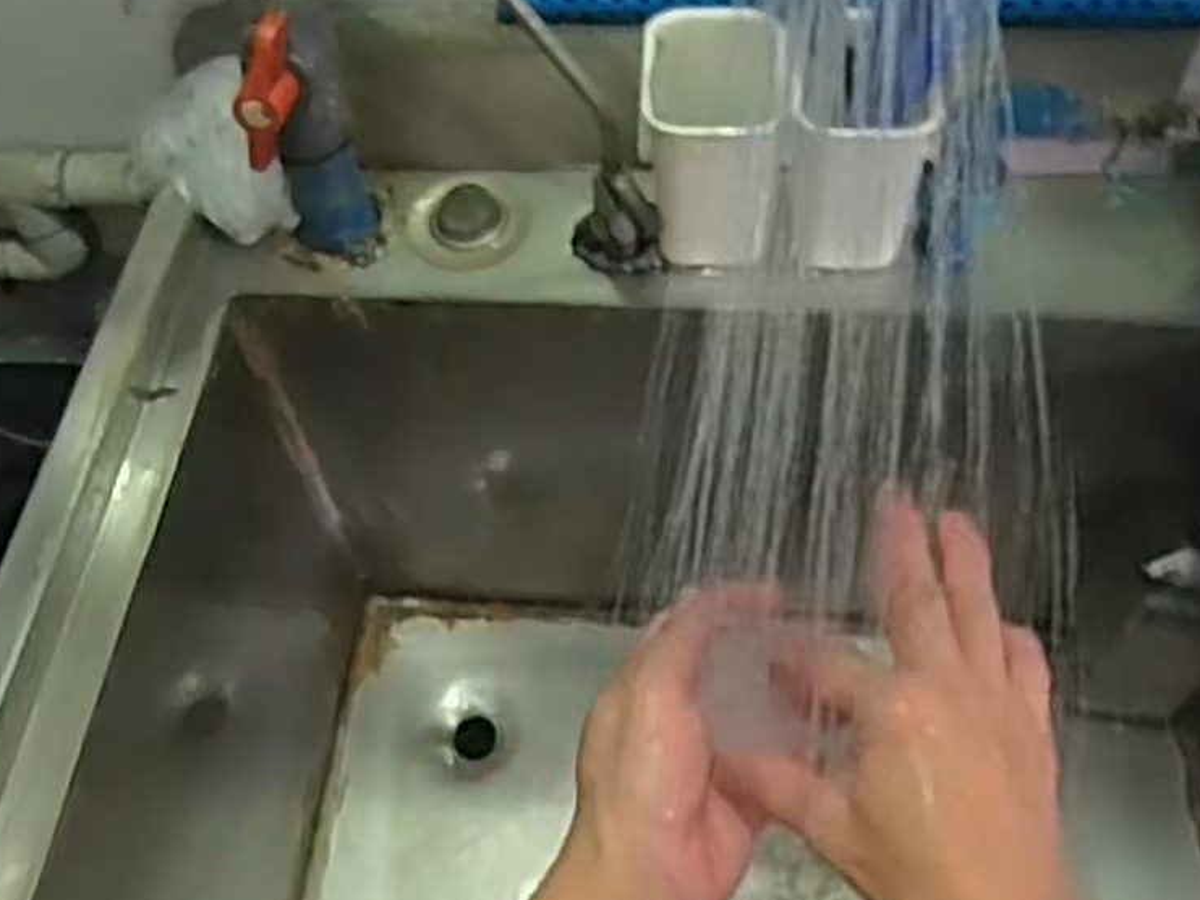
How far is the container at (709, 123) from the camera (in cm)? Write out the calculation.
Edge pixels: (707, 9), (707, 270)
Physical size ≈ 13.6 cm
Size in pixels = 270 - 9 = 261 px
Focal length ≈ 1250 px
Depth = focal length × physical size / size in pixels = 1250 × 13.6 / 261 = 65.1 cm
